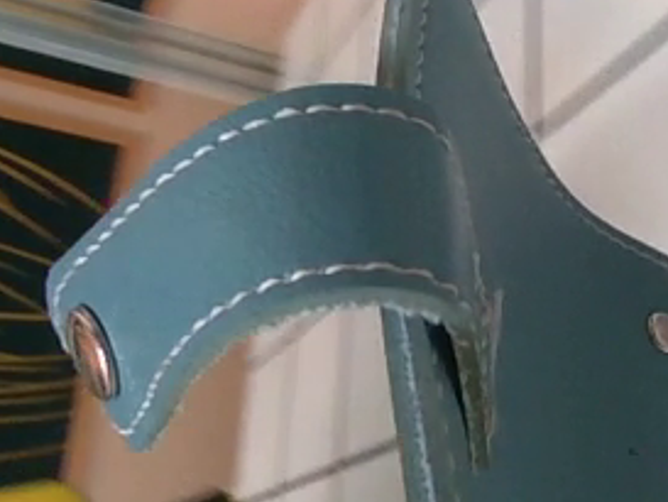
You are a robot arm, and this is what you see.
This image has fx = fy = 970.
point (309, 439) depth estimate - 564 millimeters
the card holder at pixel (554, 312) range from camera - 133 millimeters
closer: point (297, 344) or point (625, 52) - point (625, 52)
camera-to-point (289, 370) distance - 629 millimeters
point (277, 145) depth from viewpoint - 80 millimeters
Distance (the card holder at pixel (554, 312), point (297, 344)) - 503 millimeters
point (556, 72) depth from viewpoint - 369 millimeters
